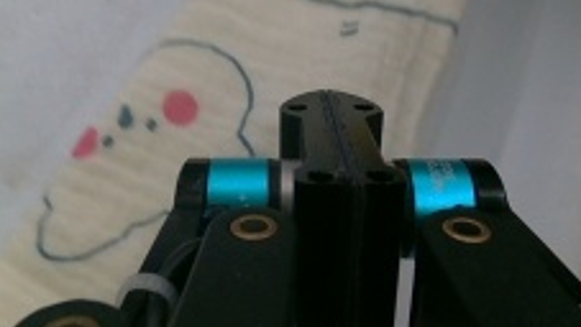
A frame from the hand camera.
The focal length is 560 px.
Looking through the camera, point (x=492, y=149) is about 0.158 m away.
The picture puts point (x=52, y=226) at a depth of 0.132 m.
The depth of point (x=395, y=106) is 0.150 m.
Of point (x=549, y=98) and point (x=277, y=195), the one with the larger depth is point (x=549, y=98).
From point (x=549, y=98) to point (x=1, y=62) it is 0.163 m.
